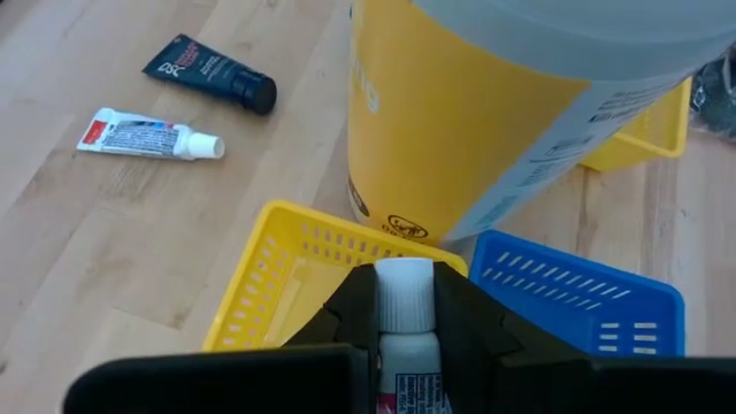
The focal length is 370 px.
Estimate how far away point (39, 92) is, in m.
0.275
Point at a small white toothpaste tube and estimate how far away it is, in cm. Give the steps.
Location: (129, 133)
Edges: (150, 156), (154, 118)
Size in the image = √((154 − 150)² + (156 − 118)²) = 38 px
Real size ≈ 2.7 cm
Distance from the camera = focal length × real size / size in the image = 370 × 2.7 / 38 = 26.3 cm
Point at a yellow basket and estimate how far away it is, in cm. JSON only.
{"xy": [307, 246], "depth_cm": 23.0}
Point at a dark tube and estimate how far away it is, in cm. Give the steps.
Location: (188, 63)
Edges: (207, 92), (220, 54)
Size in the image = √((220 − 207)² + (92 − 54)²) = 40 px
Real size ≈ 3.1 cm
Distance from the camera = focal length × real size / size in the image = 370 × 3.1 / 40 = 28.7 cm
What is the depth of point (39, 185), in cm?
25.2
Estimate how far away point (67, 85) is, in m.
0.279
